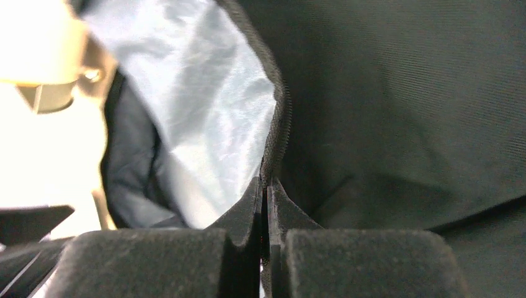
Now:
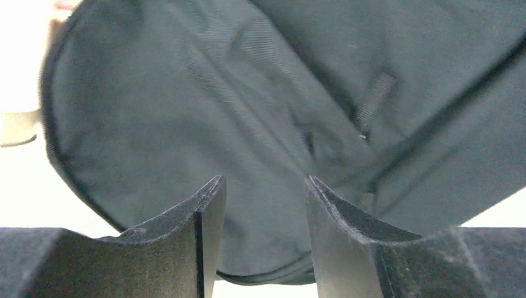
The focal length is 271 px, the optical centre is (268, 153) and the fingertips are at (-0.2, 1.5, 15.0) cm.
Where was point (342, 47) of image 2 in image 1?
[322, 142]
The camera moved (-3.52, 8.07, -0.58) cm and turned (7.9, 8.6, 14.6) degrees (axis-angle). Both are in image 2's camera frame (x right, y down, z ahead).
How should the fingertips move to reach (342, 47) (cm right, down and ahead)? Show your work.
Same point in image 1: (322, 142)
Lens distortion: small
Corrected for the turn = (322, 142) rotated by (-7.9, -8.6, -14.6) degrees = (281, 171)
Shift in y = 171 - 47 = 124 px
Pixels from centre = 171 - 153 = 18 px
Depth = (focal length * move down - pixels from centre * move ahead) / shift = (271 * 8.07 - 18 * (-0.58)) / 124 = (2186.97 - (-10.44)) / 124 = 2197.41 / 124 = 17.7 cm
Right of the camera = (x - centre x) * depth / focal length = (342 - 268) * 17.7 / 271 = 4.8 cm
Down from the camera = (y - centre y) * depth / focal length = (47 - 153) * 17.7 / 271 = -6.9 cm
Offset = (right, down, depth) - fingertips = (4.8, -6.9, 17.7) - (-0.2, 1.5, 15.0) = (5.0, -8.4, 2.7) cm
If I closed now, would that point be between the fingertips? no
